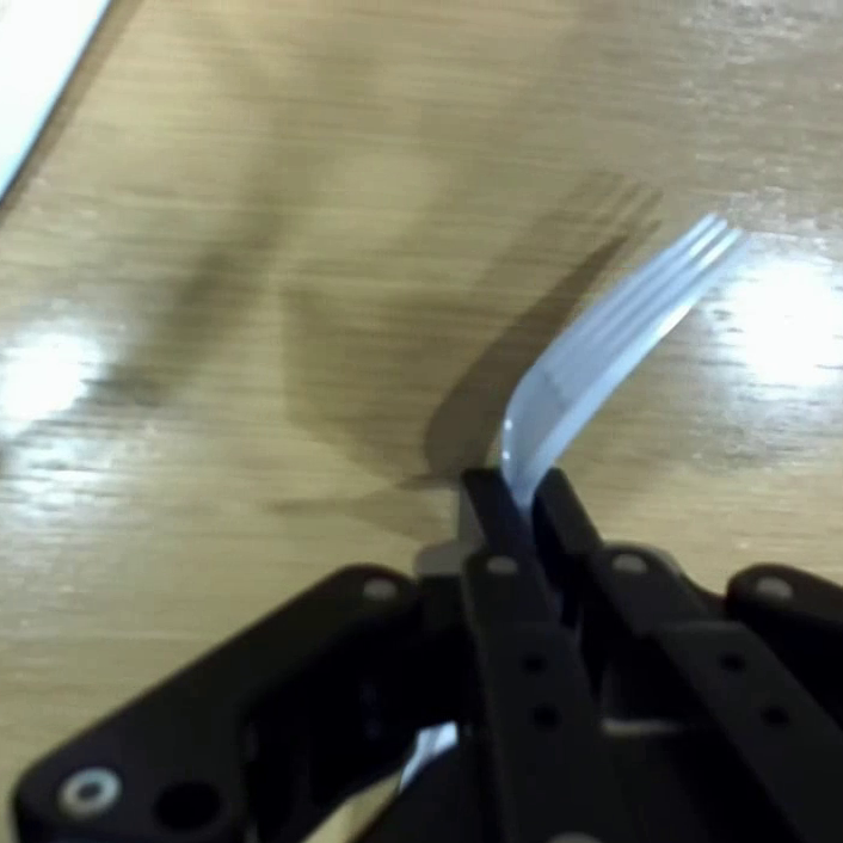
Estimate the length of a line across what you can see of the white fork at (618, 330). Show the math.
Physical size ≈ 5.7 cm
Opposite edges: (503, 473), (712, 215)
Size in pixels = √((712 - 503)² + (473 - 215)²) = 332 px
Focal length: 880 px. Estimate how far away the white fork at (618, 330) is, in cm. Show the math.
Depth = focal length · physical size / size in pixels = 880 · 5.7 / 332 = 15.1 cm
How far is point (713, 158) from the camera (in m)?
0.147
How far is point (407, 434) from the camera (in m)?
0.161
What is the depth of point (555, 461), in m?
0.167
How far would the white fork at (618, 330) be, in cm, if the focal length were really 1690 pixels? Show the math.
Depth = focal length · physical size / size in pixels = 1690 · 5.7 / 332 = 29.0 cm
